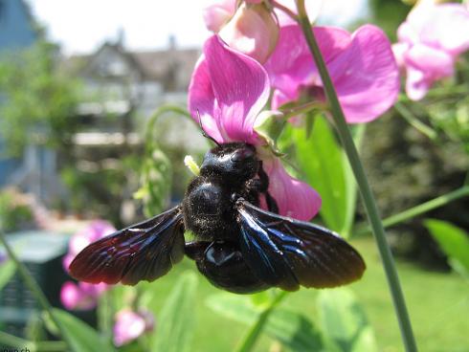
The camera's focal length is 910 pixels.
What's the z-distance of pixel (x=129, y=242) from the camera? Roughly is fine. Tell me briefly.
5 in or so.
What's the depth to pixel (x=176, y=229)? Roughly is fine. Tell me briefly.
It's roughly 5 in from the lens.
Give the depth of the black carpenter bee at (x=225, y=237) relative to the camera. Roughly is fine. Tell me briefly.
About 5 in.
